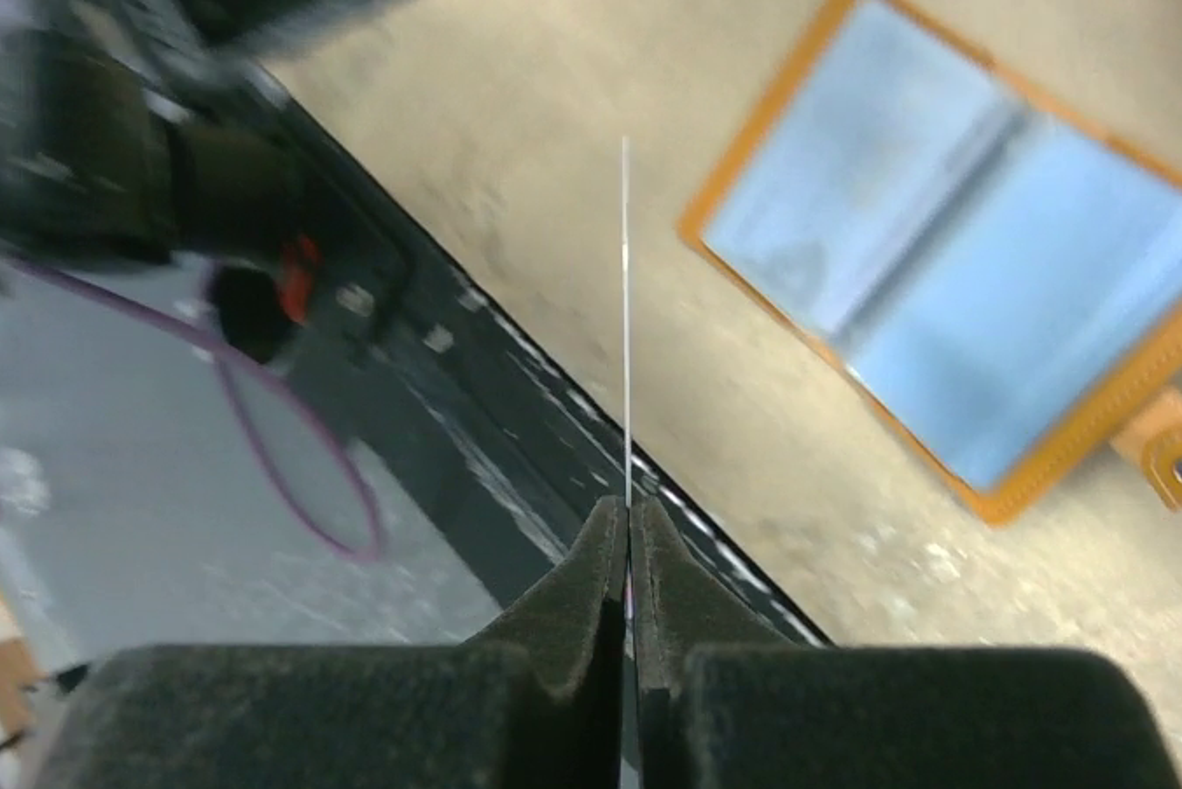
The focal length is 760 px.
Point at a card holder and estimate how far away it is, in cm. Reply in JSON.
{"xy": [1006, 270], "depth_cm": 22.1}
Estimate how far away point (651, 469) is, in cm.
31.6
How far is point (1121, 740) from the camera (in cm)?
3.1
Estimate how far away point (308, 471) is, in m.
0.428
